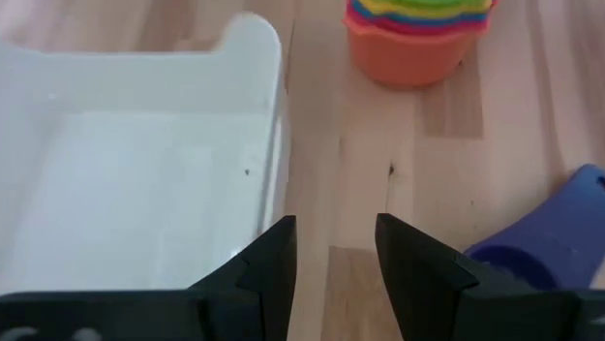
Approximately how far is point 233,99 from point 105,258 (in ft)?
0.439

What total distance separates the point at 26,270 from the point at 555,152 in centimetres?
35.0

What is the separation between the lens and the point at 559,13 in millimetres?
240

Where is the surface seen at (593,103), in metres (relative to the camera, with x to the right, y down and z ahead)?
(0.199, -0.046, 0.210)

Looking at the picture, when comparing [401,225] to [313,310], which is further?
[313,310]

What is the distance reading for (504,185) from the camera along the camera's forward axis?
0.197 m

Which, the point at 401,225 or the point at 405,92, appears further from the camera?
the point at 405,92

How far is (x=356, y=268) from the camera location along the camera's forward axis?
19.0 cm

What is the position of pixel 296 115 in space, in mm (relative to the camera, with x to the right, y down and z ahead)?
(-4, -41, 237)

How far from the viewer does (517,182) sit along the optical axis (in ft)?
0.645

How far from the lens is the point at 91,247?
0.674ft

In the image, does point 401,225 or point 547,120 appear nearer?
point 401,225

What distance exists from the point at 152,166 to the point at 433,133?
0.659ft

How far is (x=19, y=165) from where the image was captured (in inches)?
8.54

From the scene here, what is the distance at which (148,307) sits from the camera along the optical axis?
0.035 m

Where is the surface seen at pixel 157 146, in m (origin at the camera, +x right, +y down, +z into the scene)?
(-0.107, -0.017, 0.232)

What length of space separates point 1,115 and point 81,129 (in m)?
0.045

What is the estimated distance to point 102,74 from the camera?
0.705 ft

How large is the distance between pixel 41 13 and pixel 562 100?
456 mm

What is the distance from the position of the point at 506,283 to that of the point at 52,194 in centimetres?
27.4

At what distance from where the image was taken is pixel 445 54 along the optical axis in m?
0.192
